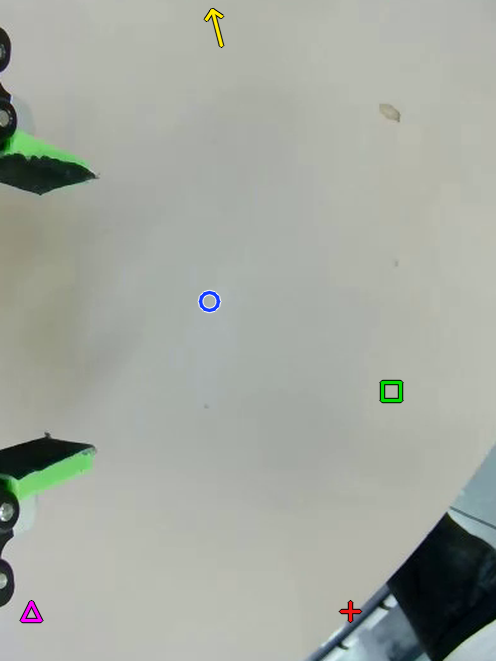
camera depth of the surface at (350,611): 0.335 meters
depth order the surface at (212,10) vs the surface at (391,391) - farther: the surface at (391,391)
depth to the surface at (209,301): 0.258 meters
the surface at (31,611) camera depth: 0.269 meters
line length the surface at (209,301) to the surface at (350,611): 0.288 meters
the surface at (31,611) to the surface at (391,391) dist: 0.305 meters
